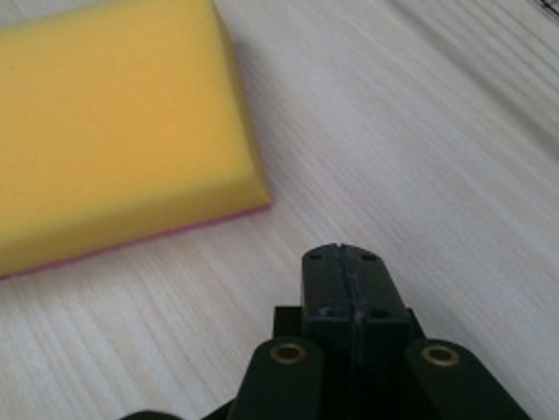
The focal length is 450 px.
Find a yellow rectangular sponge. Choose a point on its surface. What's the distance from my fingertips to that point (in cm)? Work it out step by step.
Where the fingertips would meet: pixel (328, 272), depth: about 11.2 cm
Yellow rectangular sponge: pixel (58, 141), depth: about 12.6 cm
Forward = object depth - fingertip depth = 12.6 - 11.2 = 1.4 cm
Right of the fingertips: about -7.5 cm
Down from the fingertips: about -3.6 cm
Total distance = sqrt(forward^2 + right^2 + down^2) = sqrt(1.4^2 + (-7.5)^2 + (-3.6)^2) = 8.4 cm
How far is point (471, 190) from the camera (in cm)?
14.3
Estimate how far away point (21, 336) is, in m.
0.14
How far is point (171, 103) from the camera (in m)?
0.13
